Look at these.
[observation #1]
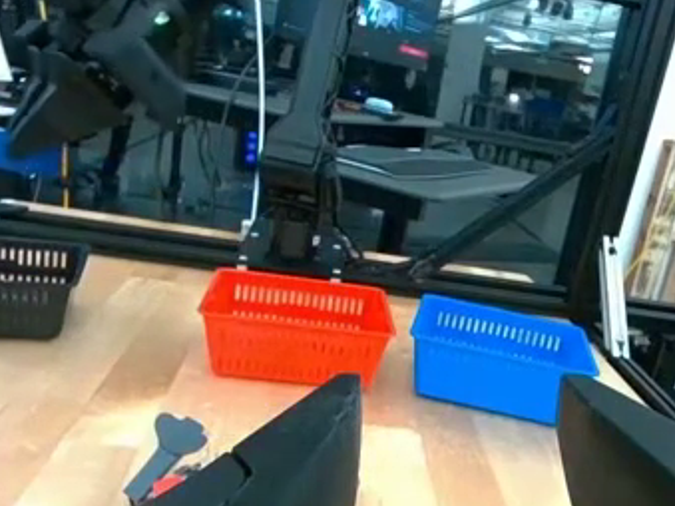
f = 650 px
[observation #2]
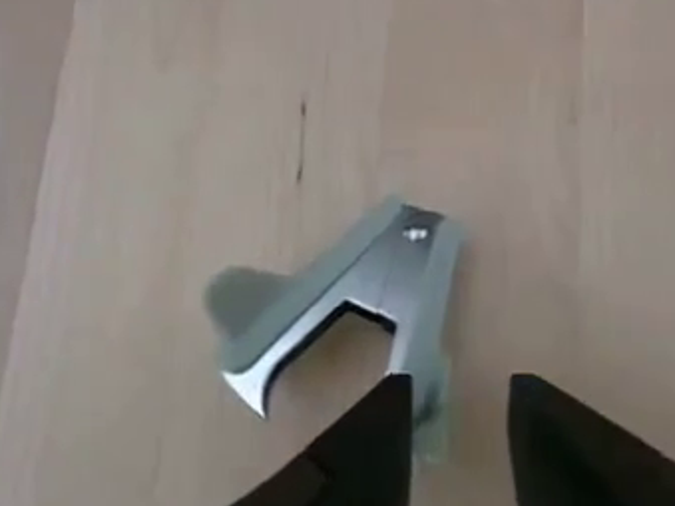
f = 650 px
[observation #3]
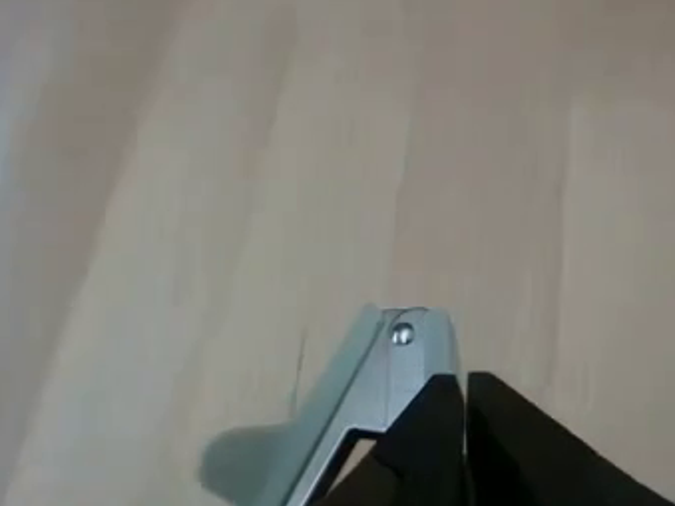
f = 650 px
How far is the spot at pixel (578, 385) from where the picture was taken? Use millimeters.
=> 153 millimeters.
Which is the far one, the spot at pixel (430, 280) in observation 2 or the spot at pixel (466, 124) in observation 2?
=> The spot at pixel (466, 124) in observation 2.
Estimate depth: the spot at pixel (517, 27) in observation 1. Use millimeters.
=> 3018 millimeters.
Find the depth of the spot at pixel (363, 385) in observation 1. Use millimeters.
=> 521 millimeters.
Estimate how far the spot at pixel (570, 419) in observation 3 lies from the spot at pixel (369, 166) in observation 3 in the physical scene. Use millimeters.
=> 94 millimeters.
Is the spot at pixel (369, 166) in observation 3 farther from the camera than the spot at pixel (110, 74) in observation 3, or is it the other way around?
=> The spot at pixel (110, 74) in observation 3.
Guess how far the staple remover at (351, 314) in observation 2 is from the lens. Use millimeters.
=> 146 millimeters.
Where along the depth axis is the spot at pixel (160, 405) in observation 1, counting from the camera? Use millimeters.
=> 466 millimeters.
